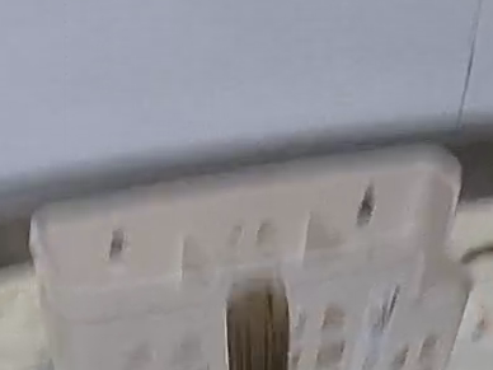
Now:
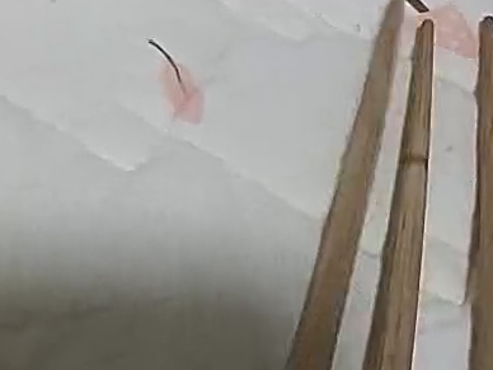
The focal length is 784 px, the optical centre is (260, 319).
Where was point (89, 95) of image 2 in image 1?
out of view
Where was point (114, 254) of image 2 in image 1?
out of view
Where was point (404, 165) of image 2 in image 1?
out of view
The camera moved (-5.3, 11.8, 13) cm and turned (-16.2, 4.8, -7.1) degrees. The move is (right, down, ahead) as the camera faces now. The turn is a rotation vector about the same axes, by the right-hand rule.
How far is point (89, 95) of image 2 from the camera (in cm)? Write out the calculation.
Match in image 1: out of view, so can't triangulate
Depth ≈ 18.1 cm
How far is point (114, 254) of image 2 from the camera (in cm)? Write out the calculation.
Match in image 1: out of view, so can't triangulate
Depth ≈ 15.4 cm
